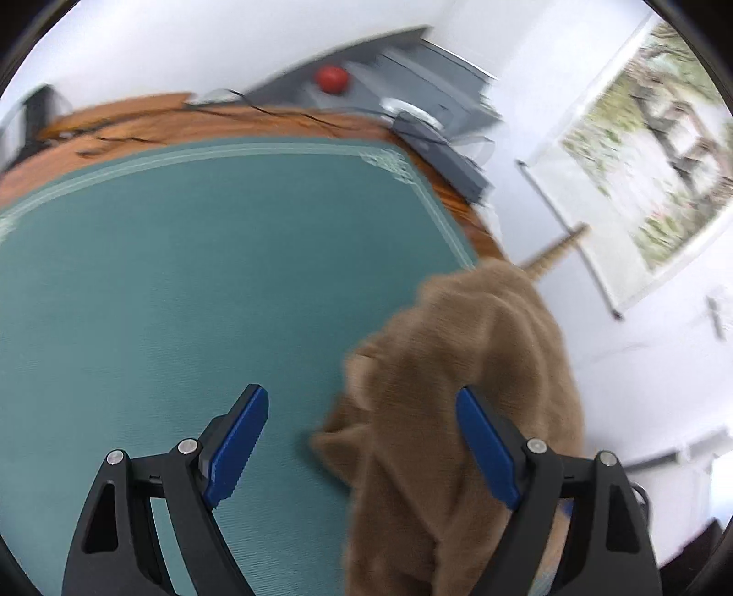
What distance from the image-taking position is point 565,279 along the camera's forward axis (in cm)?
100.6

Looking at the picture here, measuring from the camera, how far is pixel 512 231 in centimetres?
120.3

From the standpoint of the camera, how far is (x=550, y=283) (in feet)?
3.532

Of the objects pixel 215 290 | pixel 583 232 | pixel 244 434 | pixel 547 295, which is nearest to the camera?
pixel 244 434

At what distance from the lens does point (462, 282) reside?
0.192m

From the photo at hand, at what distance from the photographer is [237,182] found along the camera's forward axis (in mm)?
300

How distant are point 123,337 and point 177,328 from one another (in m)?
0.058

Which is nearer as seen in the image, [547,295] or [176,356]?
[176,356]

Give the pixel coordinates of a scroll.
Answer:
(641,160)

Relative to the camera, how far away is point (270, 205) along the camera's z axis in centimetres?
30.0

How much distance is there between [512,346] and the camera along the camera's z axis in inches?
5.59

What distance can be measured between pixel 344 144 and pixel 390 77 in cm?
152.6

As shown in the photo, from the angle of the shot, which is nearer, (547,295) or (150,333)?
(150,333)

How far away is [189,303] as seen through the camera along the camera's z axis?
0.222 metres

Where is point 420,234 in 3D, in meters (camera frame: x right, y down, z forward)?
(0.080, -0.103, 0.363)

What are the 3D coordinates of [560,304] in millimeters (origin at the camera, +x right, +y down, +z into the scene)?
(906, -36, 1051)

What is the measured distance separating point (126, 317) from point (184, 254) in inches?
3.41

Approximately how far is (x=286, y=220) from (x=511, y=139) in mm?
1348
